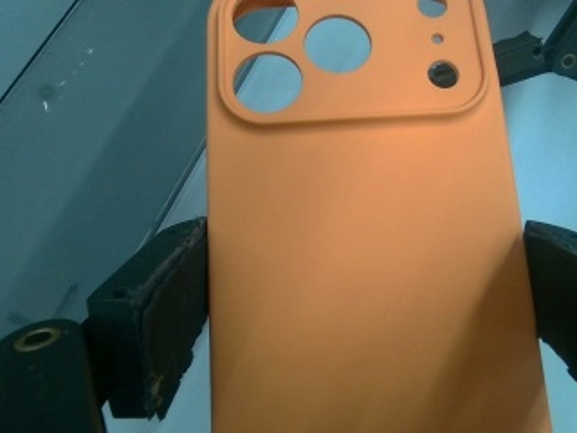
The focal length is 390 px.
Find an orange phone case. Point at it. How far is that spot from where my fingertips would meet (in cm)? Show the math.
Where the fingertips would meet: pixel (365, 242), depth ≈ 11.4 cm
Orange phone case: pixel (372, 331), depth ≈ 8.5 cm
Ahead = object depth - fingertip depth = 8.5 - 11.4 = -2.9 cm
Right of the fingertips ≈ -0.1 cm
Down from the fingertips ≈ 1.7 cm
Straight-line distance = √(ahead² + right² + down²) = √((-2.9)² + (-0.1)² + 1.7²) = 3.4 cm
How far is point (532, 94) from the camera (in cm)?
20.3
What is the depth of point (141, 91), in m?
0.19
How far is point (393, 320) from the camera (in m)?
0.09
